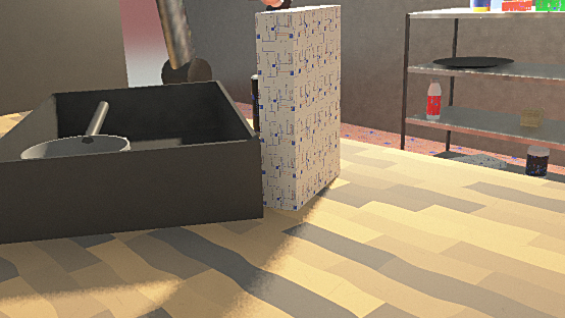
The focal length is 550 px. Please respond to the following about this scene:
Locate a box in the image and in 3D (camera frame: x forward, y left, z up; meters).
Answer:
(298,102), at (0.795, -0.021, 0.081)

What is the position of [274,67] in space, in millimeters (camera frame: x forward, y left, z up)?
(780, 12, 129)

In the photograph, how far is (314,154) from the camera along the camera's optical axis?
0.875 m

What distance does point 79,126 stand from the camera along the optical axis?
1287mm

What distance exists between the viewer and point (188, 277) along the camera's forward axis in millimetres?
640

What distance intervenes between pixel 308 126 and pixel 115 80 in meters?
1.242

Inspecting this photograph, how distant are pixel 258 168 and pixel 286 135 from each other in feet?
0.213

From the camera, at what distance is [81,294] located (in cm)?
60.5

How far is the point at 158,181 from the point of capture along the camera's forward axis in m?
0.760

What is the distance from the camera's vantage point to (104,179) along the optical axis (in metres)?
0.742

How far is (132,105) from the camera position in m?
1.300

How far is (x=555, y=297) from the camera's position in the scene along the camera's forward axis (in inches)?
23.40

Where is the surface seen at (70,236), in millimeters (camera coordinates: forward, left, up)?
(755, 304, -112)
